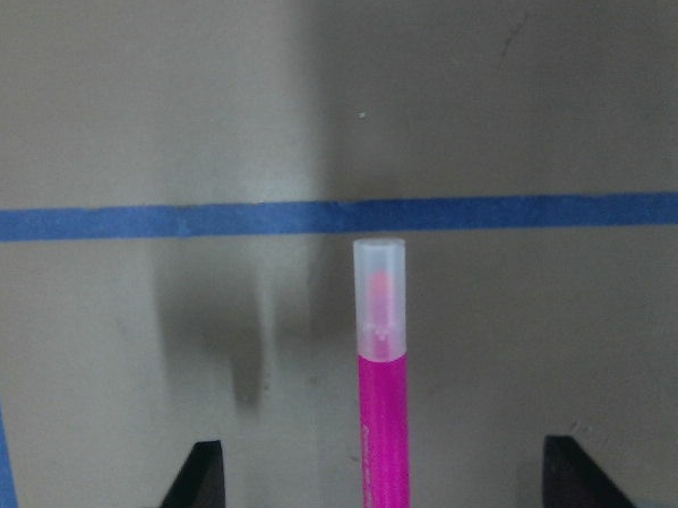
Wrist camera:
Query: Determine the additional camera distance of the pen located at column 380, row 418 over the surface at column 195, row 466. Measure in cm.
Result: 3.8
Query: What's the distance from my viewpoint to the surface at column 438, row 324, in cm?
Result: 16.4
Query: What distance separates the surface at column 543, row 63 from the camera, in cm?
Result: 14.8
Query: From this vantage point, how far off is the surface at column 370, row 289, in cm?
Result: 15.4
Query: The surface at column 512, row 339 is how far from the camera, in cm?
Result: 16.4
